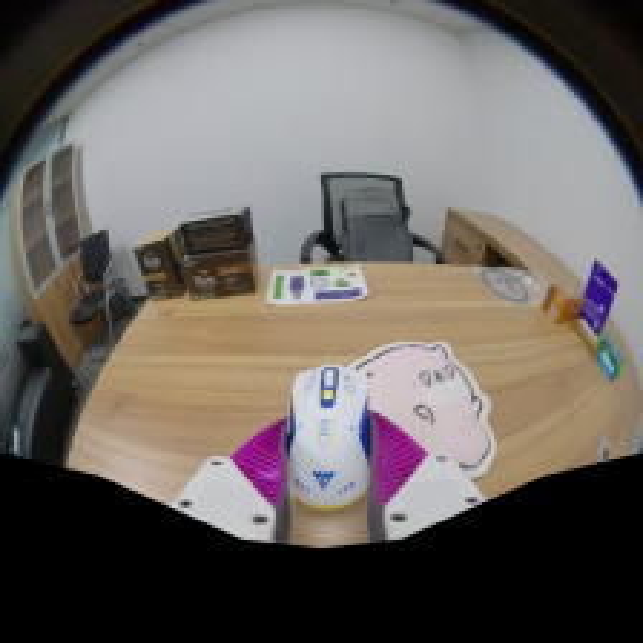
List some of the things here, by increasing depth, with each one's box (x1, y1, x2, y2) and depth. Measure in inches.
pink cartoon mouse pad: [350, 342, 497, 479]; 12.3 in
brown cardboard box: [135, 230, 184, 301]; 17.9 in
brown cardboard box: [181, 241, 258, 299]; 18.7 in
white sticker sheet: [267, 264, 370, 304]; 20.9 in
white sticker sheet: [471, 267, 548, 307]; 21.2 in
black office chair: [301, 172, 442, 264]; 43.0 in
gray backpack: [339, 187, 413, 261]; 43.0 in
wooden cabinet: [442, 210, 511, 267]; 43.9 in

